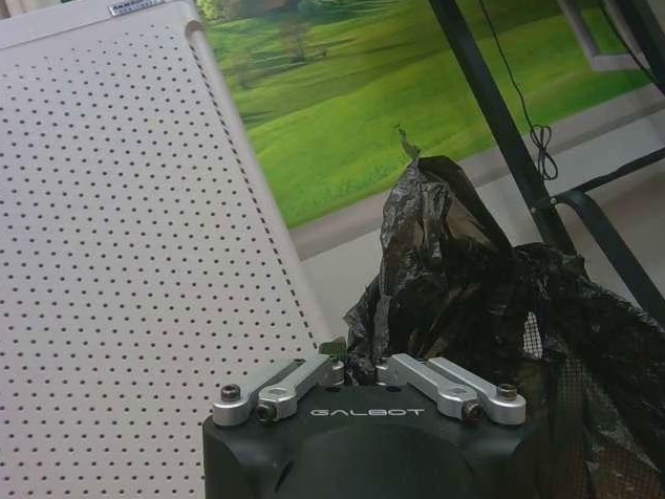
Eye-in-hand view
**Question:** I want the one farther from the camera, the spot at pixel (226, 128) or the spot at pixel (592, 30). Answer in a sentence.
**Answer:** In this photo, of the spot at pixel (226, 128) and the spot at pixel (592, 30), the more distant one is the spot at pixel (592, 30).

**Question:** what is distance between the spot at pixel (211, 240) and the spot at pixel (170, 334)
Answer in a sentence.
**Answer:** The spot at pixel (211, 240) and the spot at pixel (170, 334) are 12.1cm apart.

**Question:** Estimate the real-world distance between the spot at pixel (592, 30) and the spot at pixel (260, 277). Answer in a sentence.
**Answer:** As the crow flies, the spot at pixel (592, 30) to the spot at pixel (260, 277) is 131.0cm.

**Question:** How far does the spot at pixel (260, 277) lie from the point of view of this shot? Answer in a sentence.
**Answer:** From the viewpoint of this photo, the spot at pixel (260, 277) is 50.4cm away.

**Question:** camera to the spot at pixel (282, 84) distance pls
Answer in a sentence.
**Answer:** The distance between the camera and the spot at pixel (282, 84) comes out to 110.7cm.

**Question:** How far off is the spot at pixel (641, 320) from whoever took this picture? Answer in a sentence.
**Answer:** Seen from the camera, the spot at pixel (641, 320) lies at a depth of 27.2cm.

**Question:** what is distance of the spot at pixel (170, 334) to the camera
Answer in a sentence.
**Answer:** From where the picture was taken, the spot at pixel (170, 334) is about 48.2cm away.

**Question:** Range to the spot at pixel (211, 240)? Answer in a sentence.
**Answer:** The estimated depth of the spot at pixel (211, 240) from the camera is 50.5cm.

